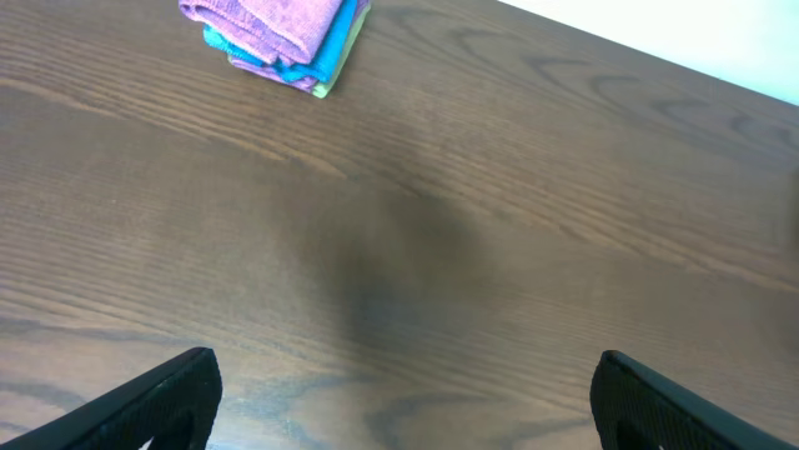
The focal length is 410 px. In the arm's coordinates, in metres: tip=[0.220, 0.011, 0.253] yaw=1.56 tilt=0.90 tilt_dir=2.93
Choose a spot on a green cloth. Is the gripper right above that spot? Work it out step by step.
Green cloth: pixel (322, 88)
Spot straight below the gripper: (321, 395)
Offset right in the picture ≈ -0.028 m
Offset up in the picture ≈ 0.304 m
Picture right, in the arm's axes = (cos(yaw), sin(yaw)) = (cos(1.56), sin(1.56)) = (0.011, 1.000)
Picture up, in the arm's axes = (-sin(yaw), cos(yaw)) = (-1.000, 0.011)
Move = offset right * picture right + offset up * picture up = -0.028 * (0.011, 1.000) + 0.304 * (-1.000, 0.011) = (-0.304, -0.025) m
Target = tip + move = (0.220, 0.011) + (-0.304, -0.025) = (-0.084, -0.014) m
Distance to move = sqrt((-0.304)^2 + (-0.025)^2) = 0.305 m
Lined up (within 0.02 m)? 0.305 >= 0.02, so no
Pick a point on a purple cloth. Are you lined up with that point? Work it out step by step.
Purple cloth: pixel (276, 29)
Spot straight below the gripper: (321, 395)
Offset right in the picture ≈ -0.070 m
Offset up in the picture ≈ 0.279 m
Picture right, in the arm's axes = (cos(yaw), sin(yaw)) = (cos(1.56), sin(1.56)) = (0.011, 1.000)
Picture up, in the arm's axes = (-sin(yaw), cos(yaw)) = (-1.000, 0.011)
Move = offset right * picture right + offset up * picture up = -0.070 * (0.011, 1.000) + 0.279 * (-1.000, 0.011) = (-0.280, -0.067) m
Target = tip + move = (0.220, 0.011) + (-0.280, -0.067) = (-0.060, -0.056) m
Distance to move = sqrt((-0.280)^2 + (-0.067)^2) = 0.288 m
Lined up (within 0.02 m)? 0.288 >= 0.02, so no
